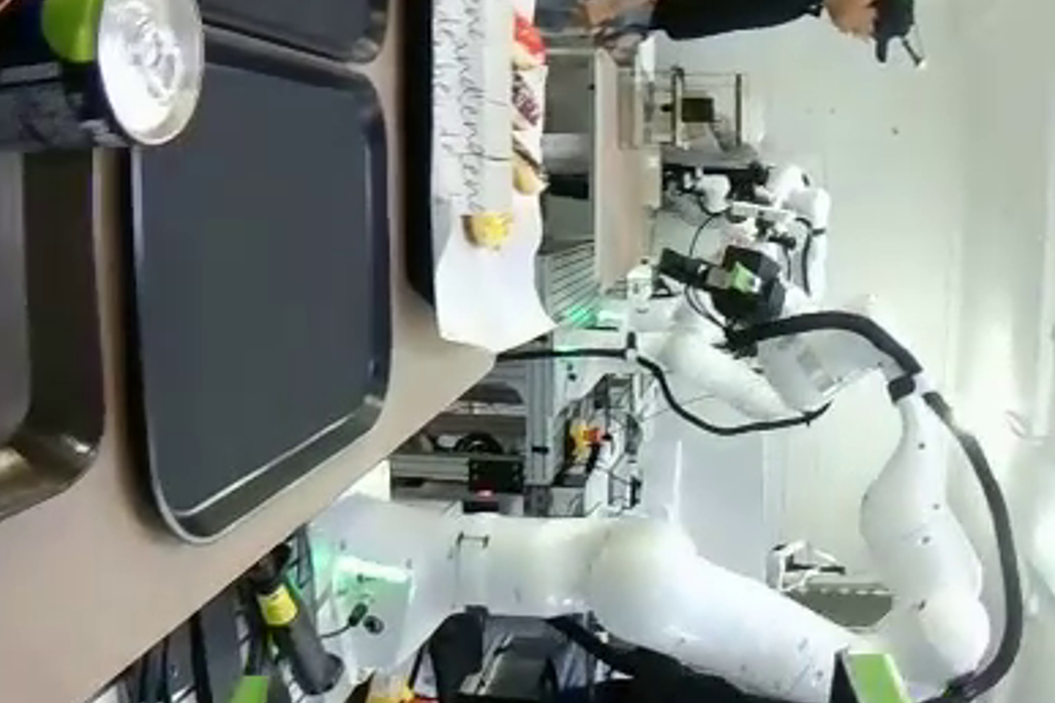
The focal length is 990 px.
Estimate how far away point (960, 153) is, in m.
4.734
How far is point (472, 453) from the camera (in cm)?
295.5
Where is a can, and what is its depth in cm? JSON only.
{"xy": [34, 61], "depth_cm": 21.8}
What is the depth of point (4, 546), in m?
0.345
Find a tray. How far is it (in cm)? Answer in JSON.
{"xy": [257, 219], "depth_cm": 55.5}
